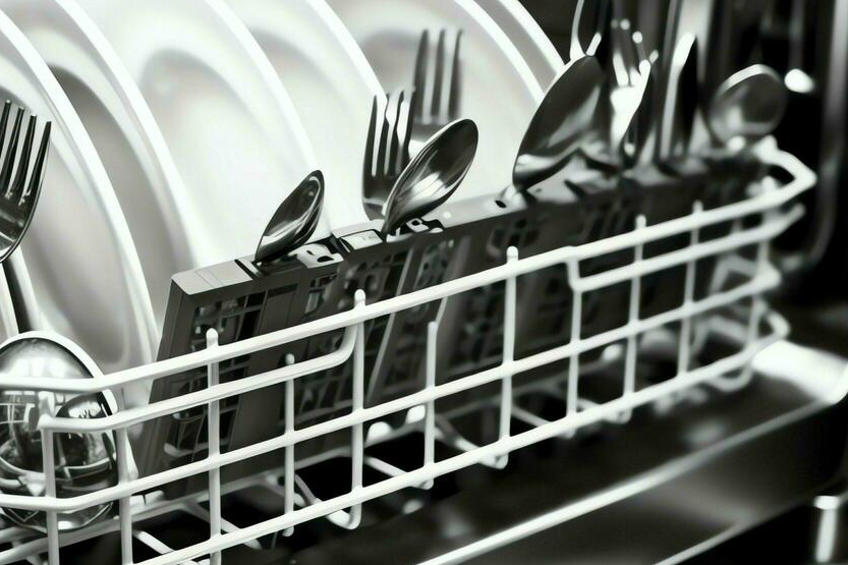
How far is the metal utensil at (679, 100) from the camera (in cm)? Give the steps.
Edge pixels: (690, 33), (671, 166)
Actual size across the view ≈ 7.4 cm
Size in the image = √((690 − 671)² + (166 − 33)²) = 134 px
Focal length ≈ 1370 px
Depth = focal length × actual size / size in the image = 1370 × 7.4 / 134 = 75.7 cm
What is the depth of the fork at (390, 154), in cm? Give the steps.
Edge pixels: (396, 91), (378, 217)
Actual size across the view ≈ 6.1 cm
Size in the image = √((396 − 378)² + (217 − 91)²) = 127 px
Depth = focal length × actual size / size in the image = 1370 × 6.1 / 127 = 65.8 cm
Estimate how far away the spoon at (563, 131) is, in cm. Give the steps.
Edge pixels: (596, 58), (520, 190)
Actual size across the view ≈ 7.5 cm
Size in the image = √((596 − 520)² + (190 − 58)²) = 152 px
Depth = focal length × actual size / size in the image = 1370 × 7.5 / 152 = 67.6 cm
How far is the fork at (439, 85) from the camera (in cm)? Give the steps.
Edge pixels: (428, 29), (426, 139)
Actual size across the view ≈ 6.1 cm
Size in the image = √((428 − 426)² + (139 − 29)²) = 110 px
Depth = focal length × actual size / size in the image = 1370 × 6.1 / 110 = 76.0 cm
